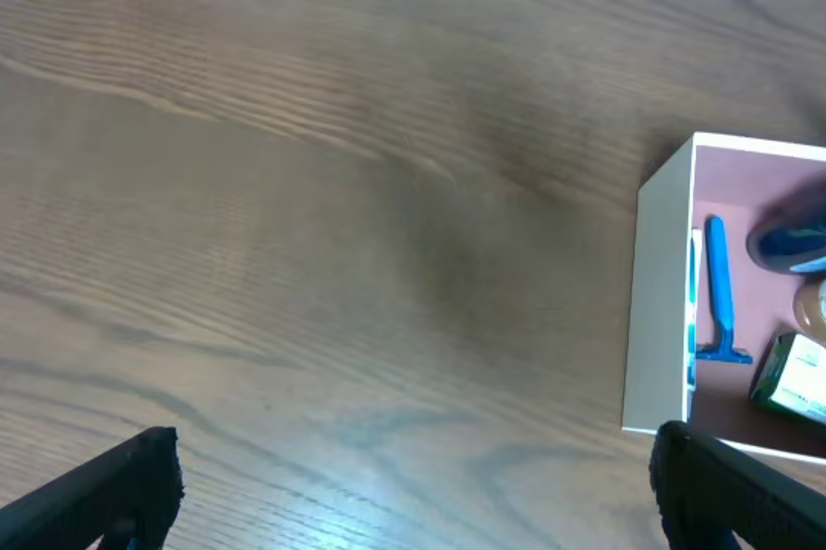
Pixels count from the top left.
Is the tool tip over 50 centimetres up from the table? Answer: No
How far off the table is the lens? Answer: 38.1 centimetres
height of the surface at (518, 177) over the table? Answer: 0.0 centimetres
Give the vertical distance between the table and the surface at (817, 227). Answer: 7.2 centimetres
